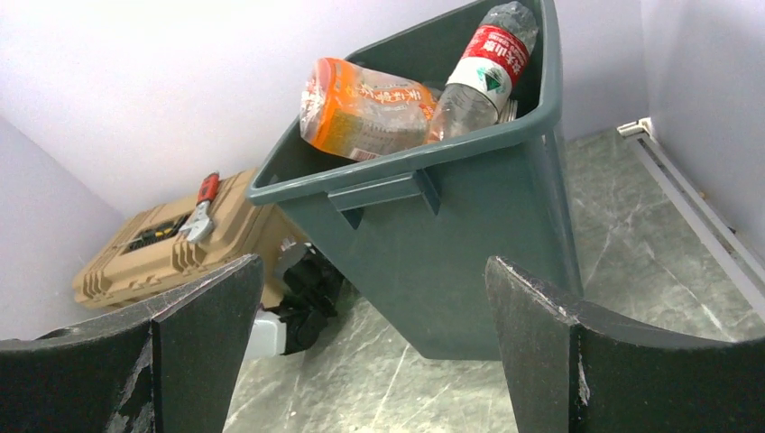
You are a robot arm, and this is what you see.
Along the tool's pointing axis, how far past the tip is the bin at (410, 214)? 0.122 metres
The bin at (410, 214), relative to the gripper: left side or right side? right
